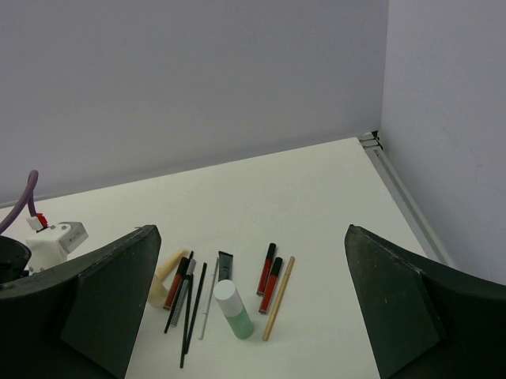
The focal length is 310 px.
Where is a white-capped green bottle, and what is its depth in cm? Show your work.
Pixel: (227, 296)
Edges: (223, 314), (242, 305)
Span in pixels = sqrt((242 - 223)^2 + (314 - 305)^2) = 21 px
Physical span ≈ 2.8 cm
Depth = focal length * physical span / span in pixels = 310 * 2.8 / 21 = 41.3 cm
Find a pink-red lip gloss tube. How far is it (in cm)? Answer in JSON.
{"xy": [271, 252], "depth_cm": 56.2}
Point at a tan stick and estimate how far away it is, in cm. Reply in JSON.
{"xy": [292, 260], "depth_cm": 54.8}
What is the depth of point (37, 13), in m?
0.596
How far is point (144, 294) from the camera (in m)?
0.130
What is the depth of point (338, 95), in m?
0.744
